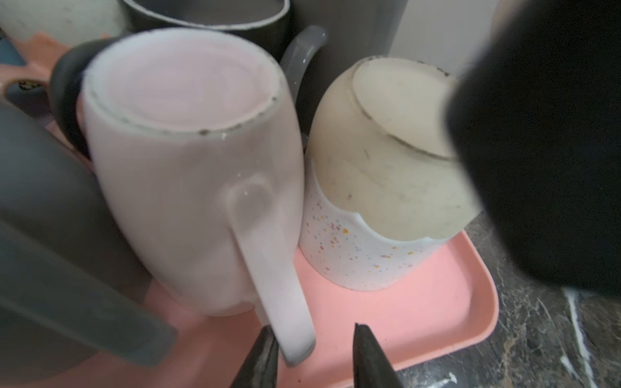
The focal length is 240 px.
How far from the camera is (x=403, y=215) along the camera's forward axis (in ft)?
0.292

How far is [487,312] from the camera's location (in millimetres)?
141

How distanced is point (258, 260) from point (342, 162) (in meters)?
0.046

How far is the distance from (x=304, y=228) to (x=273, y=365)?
0.225ft

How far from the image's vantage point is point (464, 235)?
0.553ft

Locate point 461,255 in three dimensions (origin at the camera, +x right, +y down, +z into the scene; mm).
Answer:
(108, 41, 168)

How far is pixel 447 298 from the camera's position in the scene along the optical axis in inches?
6.02

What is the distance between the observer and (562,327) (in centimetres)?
15.7

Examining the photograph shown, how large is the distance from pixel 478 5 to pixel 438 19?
4.2 centimetres

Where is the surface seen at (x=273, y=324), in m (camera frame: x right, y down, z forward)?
(-0.012, 0.041, 0.080)

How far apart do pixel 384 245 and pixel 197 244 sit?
0.072 m

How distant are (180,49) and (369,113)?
2.55 inches

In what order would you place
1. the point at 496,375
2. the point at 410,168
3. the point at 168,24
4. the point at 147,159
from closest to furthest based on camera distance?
the point at 147,159 → the point at 410,168 → the point at 168,24 → the point at 496,375

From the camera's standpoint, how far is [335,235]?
113 mm

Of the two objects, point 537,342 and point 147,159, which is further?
point 537,342

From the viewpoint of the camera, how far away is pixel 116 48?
2.87 inches

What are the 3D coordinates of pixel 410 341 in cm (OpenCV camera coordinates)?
(5.8, 8.0, 13.5)

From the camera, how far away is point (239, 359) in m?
0.119

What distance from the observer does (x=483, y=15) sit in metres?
0.286

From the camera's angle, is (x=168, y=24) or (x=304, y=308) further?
(x=168, y=24)

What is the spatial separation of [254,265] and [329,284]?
0.087 metres

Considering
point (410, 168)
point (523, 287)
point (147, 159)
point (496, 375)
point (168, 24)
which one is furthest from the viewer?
point (523, 287)
